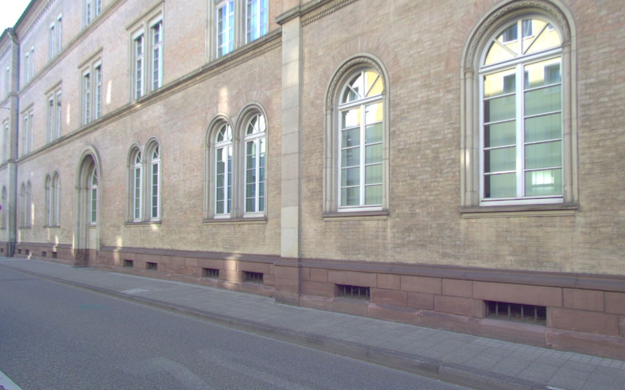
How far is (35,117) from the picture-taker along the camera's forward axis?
1008 inches

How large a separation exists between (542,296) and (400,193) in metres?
2.64

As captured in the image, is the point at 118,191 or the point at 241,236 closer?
the point at 241,236

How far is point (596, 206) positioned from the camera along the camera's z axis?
521cm

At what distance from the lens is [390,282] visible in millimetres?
7116

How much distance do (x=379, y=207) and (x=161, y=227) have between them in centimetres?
851

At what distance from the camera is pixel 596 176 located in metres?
5.21

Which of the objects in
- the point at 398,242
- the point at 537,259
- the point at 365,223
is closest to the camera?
the point at 537,259

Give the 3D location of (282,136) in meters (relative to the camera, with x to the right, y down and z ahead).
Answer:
(-0.67, -1.29, 9.93)

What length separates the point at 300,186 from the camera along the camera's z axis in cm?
886

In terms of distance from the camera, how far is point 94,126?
60.4 feet

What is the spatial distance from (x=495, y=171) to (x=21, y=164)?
29489 millimetres

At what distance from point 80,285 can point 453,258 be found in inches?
453

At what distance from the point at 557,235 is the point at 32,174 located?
91.7 feet

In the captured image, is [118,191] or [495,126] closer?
[495,126]

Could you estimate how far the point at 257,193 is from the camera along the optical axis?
10768 mm

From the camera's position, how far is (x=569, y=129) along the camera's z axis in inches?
215

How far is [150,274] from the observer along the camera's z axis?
1389 cm

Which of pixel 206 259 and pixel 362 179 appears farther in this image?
pixel 206 259

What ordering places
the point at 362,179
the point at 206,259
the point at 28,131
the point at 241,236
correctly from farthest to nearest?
the point at 28,131 → the point at 206,259 → the point at 241,236 → the point at 362,179

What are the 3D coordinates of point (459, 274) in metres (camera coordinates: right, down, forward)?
(2.15, 1.13, 6.29)

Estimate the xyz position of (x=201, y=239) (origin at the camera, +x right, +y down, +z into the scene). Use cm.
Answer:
(-310, 121, 1213)

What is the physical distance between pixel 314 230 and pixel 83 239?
1522cm
